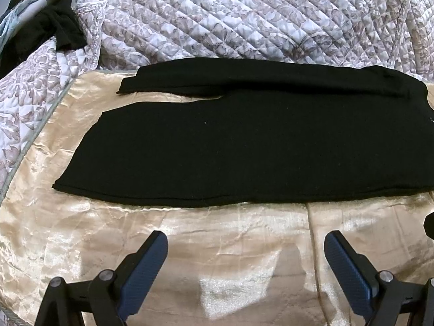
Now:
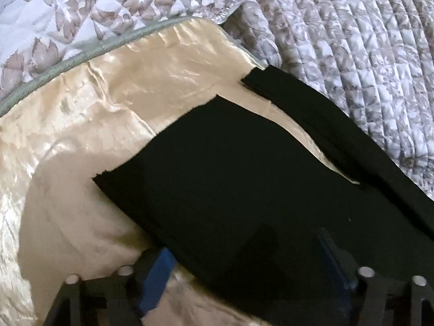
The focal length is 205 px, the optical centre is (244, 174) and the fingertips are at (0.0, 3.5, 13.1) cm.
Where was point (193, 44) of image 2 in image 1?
[84, 93]
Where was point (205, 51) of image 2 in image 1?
[93, 92]
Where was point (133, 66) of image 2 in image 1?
[56, 130]
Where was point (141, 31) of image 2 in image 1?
[51, 109]
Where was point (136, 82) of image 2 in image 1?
[61, 136]
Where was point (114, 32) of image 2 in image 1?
[37, 120]
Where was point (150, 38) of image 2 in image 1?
[57, 110]
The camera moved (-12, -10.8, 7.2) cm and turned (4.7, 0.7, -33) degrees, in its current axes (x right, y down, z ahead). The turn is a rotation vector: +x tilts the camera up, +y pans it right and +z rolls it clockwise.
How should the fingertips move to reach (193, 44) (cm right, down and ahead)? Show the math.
Same point in image 1: (84, 93)
Lens distortion: too large to triangulate
Estimated depth ≈ 22.7 cm
Right of the camera ≈ -6.8 cm
Down from the camera ≈ -17.3 cm
From the fingertips = (right, down, depth) - fingertips = (-6.8, -17.3, 22.7) - (0.0, 3.5, 13.1) = (-6.8, -20.8, 9.6) cm
Would the fingertips close on that exact spot? no
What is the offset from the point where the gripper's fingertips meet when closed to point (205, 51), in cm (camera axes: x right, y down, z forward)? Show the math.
Same point in image 1: (93, 92)
Lens distortion: too large to triangulate
Estimated depth ≈ 23.6 cm
Right of the camera ≈ -5.3 cm
Down from the camera ≈ -16.4 cm
From the fingertips = (right, down, depth) - fingertips = (-5.3, -16.4, 23.6) - (0.0, 3.5, 13.1) = (-5.3, -19.9, 10.5) cm
Would the fingertips close on that exact spot? no
